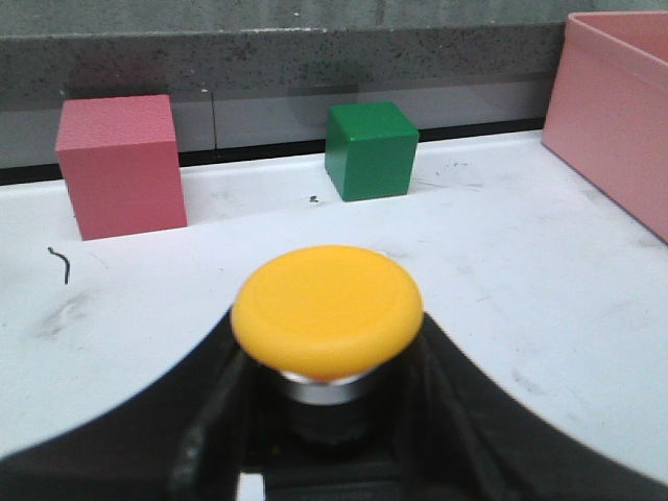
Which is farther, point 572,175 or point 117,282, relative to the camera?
point 572,175

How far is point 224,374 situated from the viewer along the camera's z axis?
0.087m

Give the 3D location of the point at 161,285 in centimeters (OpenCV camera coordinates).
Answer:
(-9.3, 3.1, 27.7)

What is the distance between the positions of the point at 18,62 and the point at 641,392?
1.227 feet

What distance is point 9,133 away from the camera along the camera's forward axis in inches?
12.68

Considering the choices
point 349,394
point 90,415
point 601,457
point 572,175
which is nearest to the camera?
point 601,457

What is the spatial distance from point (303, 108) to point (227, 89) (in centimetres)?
5.7

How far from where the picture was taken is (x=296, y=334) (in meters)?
0.091

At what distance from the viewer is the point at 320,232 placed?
322mm

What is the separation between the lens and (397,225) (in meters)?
0.334

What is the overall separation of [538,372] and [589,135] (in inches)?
8.11

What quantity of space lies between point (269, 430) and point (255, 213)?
0.777ft

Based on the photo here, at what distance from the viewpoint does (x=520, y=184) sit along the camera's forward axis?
0.383m

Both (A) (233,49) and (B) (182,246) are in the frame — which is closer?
(B) (182,246)

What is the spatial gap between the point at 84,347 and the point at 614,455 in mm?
240

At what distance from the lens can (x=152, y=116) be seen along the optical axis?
29.8 cm

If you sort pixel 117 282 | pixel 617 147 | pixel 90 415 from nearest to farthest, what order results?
pixel 90 415
pixel 117 282
pixel 617 147

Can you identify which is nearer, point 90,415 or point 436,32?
point 90,415

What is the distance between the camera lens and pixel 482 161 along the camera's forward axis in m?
0.406

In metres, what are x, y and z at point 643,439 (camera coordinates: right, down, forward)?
(0.135, 0.093, 0.225)

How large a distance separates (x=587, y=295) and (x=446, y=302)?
0.084 metres

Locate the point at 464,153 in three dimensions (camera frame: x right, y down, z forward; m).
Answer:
(0.105, -0.059, 0.412)

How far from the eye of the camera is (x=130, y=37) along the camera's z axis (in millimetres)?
304
